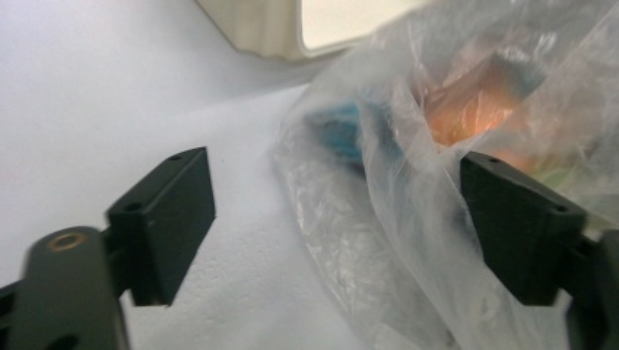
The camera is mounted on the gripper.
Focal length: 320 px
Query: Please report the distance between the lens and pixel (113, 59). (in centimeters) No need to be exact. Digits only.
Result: 22
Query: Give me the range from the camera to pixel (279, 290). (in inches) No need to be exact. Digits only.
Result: 6
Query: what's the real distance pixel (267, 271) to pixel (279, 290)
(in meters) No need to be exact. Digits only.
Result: 0.01
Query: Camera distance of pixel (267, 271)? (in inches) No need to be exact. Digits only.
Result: 6
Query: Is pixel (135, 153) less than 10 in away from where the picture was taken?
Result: Yep.
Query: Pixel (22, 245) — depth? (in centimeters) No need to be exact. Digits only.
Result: 14
